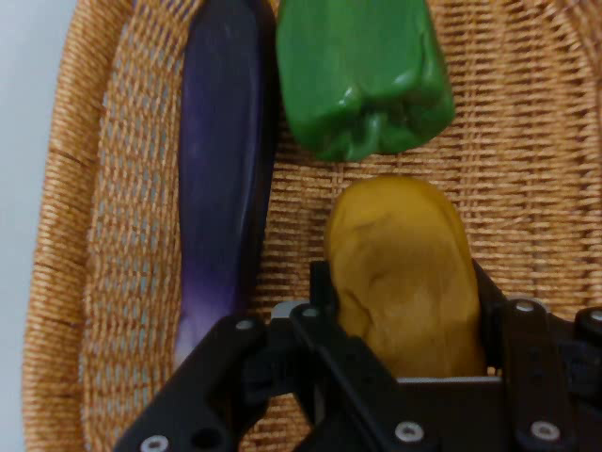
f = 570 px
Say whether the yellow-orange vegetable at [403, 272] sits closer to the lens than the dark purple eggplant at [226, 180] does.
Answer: Yes.
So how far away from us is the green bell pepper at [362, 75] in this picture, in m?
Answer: 0.204
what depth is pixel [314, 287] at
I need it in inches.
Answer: 6.7
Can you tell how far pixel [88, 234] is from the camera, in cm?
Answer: 23.9
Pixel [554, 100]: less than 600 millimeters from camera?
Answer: Yes.
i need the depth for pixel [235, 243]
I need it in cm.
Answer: 23.4
